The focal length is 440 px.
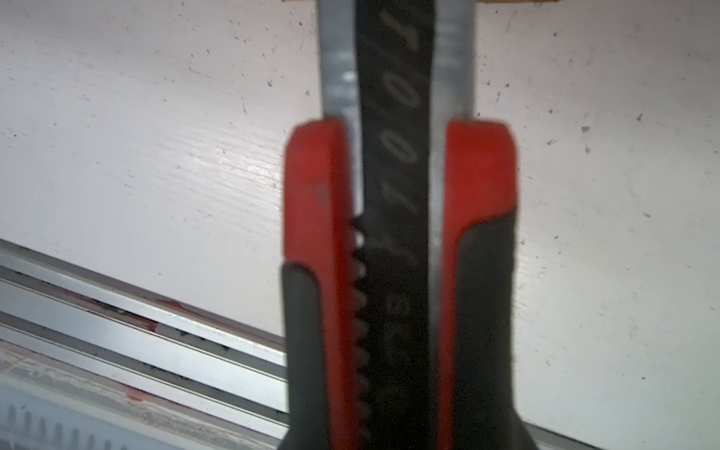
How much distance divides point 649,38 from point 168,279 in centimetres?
28.0

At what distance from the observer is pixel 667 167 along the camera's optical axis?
197mm

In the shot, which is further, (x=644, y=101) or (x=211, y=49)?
(x=211, y=49)

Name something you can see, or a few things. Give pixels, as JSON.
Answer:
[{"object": "utility knife", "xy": [393, 97]}]

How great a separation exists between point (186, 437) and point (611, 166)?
0.297 metres

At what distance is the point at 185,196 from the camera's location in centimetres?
25.2

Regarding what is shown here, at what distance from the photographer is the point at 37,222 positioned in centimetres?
27.5

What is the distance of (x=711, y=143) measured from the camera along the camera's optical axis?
0.621 ft

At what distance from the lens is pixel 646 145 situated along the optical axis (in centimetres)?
19.6

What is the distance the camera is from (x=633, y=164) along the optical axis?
7.87 inches

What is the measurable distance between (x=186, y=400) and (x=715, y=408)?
1.025ft

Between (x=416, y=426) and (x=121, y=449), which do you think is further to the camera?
(x=121, y=449)

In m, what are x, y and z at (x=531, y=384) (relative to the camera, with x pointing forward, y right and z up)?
(0.252, 0.100, -0.085)

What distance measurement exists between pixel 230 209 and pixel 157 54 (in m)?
0.082

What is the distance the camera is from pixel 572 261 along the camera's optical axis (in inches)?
8.77

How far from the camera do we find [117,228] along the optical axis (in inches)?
10.50

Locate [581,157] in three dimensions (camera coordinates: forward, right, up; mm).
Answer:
(203, 110, 31)

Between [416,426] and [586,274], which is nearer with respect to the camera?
[416,426]
